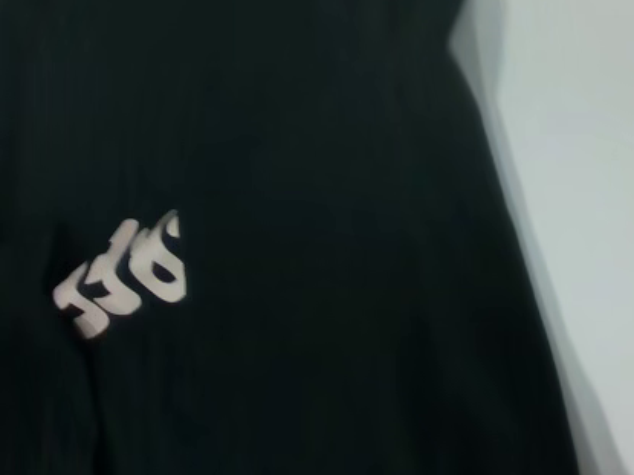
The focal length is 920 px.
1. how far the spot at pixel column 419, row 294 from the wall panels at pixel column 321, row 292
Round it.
I don't see any wall panels in this image.
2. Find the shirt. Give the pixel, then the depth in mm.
column 272, row 96, 360 mm
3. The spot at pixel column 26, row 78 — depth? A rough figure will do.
573 mm from the camera.
